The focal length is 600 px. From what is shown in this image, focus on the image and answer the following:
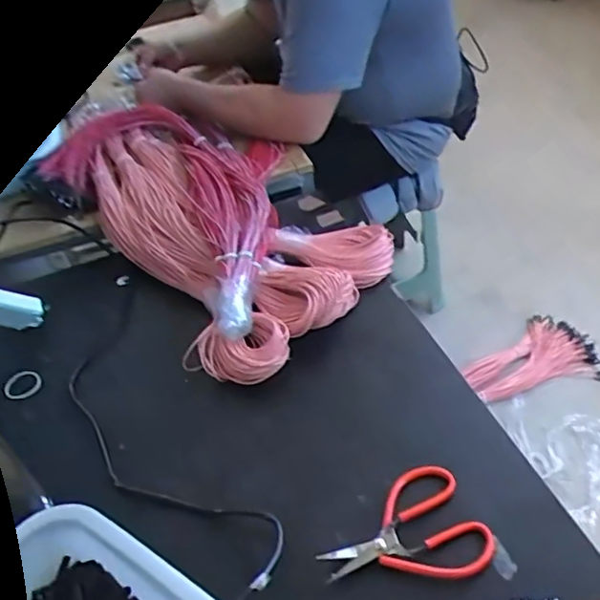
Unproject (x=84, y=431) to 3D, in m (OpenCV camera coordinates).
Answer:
(-0.249, 0.152, 0.695)

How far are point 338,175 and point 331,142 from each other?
84 millimetres

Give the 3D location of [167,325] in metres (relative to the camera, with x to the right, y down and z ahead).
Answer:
(-0.180, 0.035, 0.818)

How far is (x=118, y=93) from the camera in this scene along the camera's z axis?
45.27 inches

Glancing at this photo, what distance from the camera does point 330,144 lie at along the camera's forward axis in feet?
3.745

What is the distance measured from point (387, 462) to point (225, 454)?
0.566ft

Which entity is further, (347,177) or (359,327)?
(347,177)

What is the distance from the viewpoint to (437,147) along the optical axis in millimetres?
1314

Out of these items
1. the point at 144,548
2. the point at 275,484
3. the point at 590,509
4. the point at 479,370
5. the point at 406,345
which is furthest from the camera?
the point at 479,370

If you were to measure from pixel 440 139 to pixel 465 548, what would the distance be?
967mm

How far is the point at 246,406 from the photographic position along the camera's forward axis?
0.700 metres

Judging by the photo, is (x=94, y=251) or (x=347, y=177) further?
(x=347, y=177)

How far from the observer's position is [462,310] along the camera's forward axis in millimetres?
1719

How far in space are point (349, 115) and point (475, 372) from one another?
27.06 inches

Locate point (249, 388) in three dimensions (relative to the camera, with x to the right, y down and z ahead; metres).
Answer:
(-0.061, 0.107, 0.725)

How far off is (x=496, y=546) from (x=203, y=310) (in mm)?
464

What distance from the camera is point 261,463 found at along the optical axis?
0.620m

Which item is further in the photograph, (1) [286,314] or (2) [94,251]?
(2) [94,251]

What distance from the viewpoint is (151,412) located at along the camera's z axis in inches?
28.13

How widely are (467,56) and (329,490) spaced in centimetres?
117.4

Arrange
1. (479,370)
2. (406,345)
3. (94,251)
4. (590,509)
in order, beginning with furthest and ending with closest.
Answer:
(479,370) > (590,509) > (94,251) > (406,345)

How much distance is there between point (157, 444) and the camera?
0.677 m

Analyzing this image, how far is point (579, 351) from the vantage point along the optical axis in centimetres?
146.2
